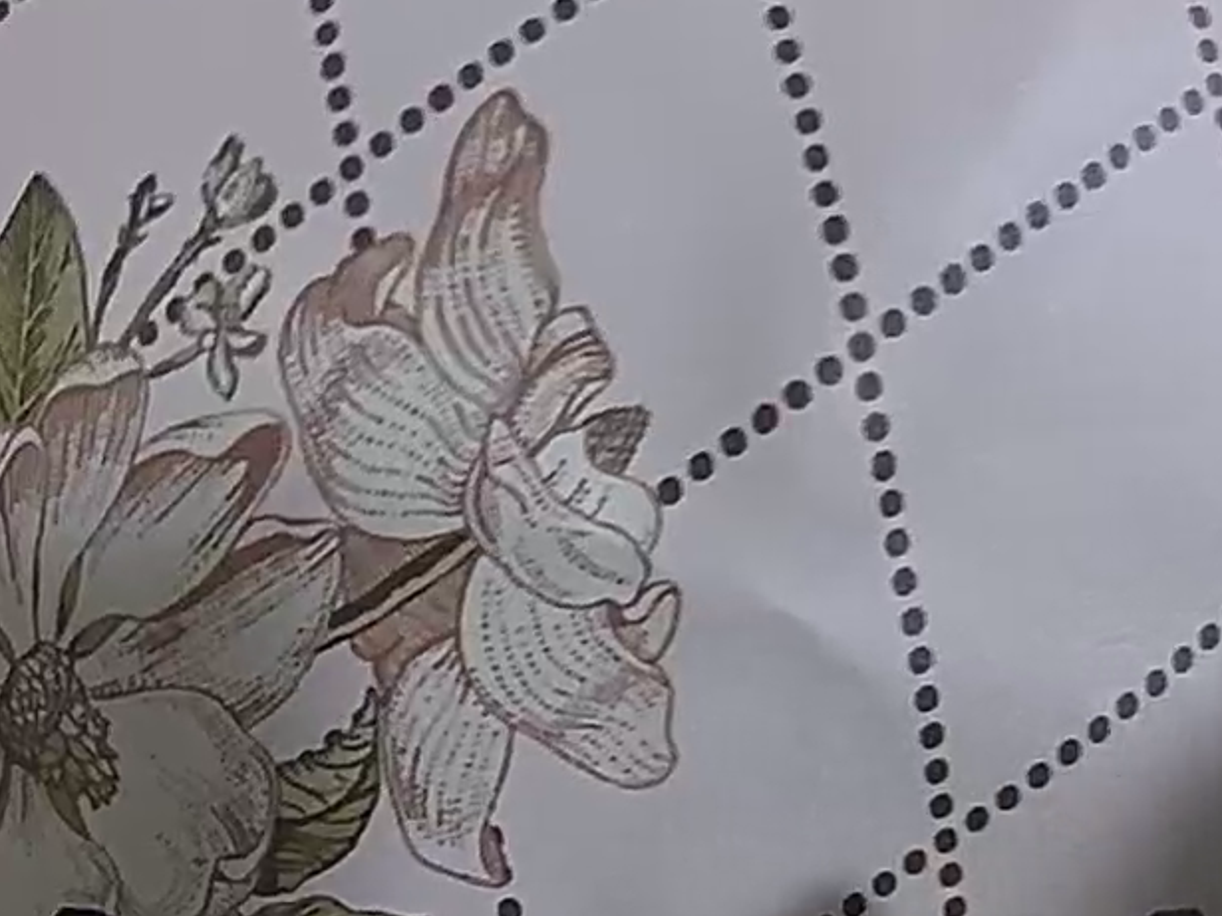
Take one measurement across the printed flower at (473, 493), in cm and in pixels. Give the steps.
True span ≈ 3.6 cm
Endpoints: (347, 526), (632, 453)
Apparent span = √((632 − 347)² + (526 − 453)²) = 294 px
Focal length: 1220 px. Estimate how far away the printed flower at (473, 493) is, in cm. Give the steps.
Distance from the camera = focal length × true span ÷ apparent span = 1220 × 3.6 ÷ 294 = 14.9 cm
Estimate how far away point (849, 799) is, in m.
0.15
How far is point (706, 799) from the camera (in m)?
0.15
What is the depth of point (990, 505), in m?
0.14
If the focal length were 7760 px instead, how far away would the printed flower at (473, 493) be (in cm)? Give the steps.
Distance from the camera = focal length × true span ÷ apparent span = 7760 × 3.6 ÷ 294 = 95.0 cm
